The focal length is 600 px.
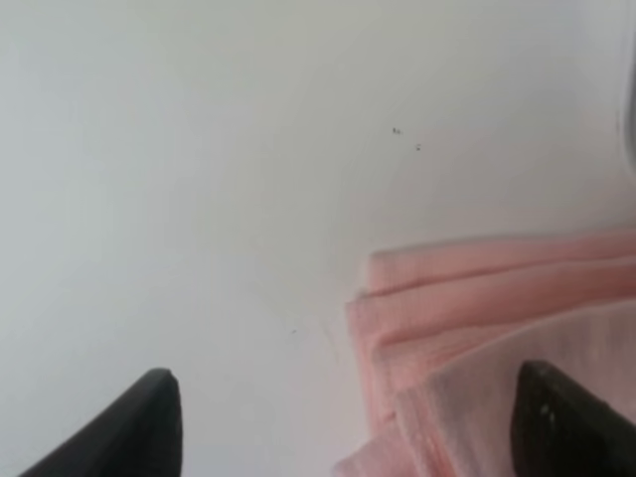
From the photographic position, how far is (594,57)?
0.614 feet

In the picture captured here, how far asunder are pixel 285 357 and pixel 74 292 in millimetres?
73

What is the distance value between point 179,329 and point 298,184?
0.064m

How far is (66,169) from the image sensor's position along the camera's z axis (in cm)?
19.0

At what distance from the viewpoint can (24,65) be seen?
7.19 inches

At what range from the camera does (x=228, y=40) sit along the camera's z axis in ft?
0.601

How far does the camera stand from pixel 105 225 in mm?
195

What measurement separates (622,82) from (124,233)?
16.2cm

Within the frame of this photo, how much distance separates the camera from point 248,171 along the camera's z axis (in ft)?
0.631

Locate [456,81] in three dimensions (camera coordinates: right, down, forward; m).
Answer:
(0.043, -0.048, 0.188)

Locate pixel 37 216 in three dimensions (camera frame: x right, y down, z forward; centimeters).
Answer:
(-8.9, -0.6, 19.3)

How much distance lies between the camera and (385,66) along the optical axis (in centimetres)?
18.6

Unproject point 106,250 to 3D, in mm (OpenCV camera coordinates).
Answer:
(-68, 5, 197)

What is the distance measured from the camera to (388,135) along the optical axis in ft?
0.627

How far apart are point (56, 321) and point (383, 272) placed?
0.109 meters

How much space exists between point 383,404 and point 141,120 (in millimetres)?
125

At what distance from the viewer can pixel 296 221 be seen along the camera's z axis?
19.7cm

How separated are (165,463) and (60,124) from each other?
124mm
